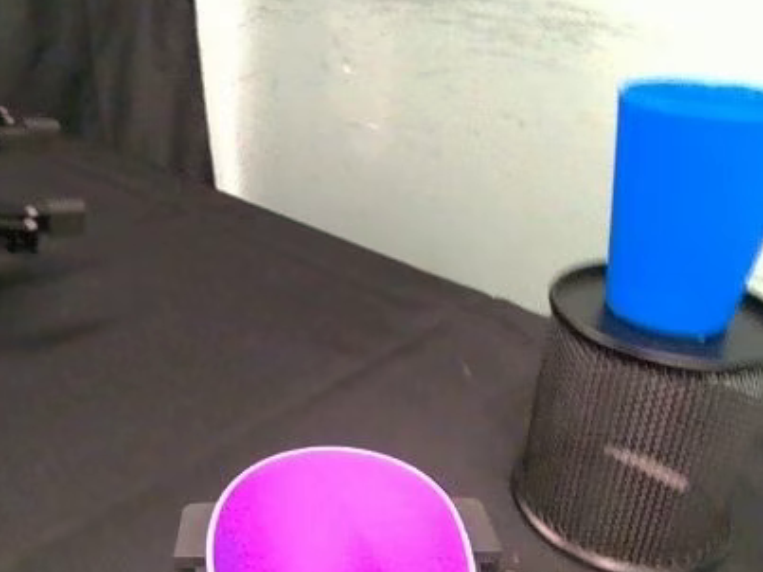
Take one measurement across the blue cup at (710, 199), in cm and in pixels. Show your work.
Actual span ≈ 9.3 cm
Opposite edges: (696, 338), (722, 86)
Span in pixels = √((722 − 696)² + (338 − 86)²) = 253 px
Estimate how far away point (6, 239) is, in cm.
36.7
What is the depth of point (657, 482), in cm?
26.7
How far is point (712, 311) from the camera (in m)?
0.26
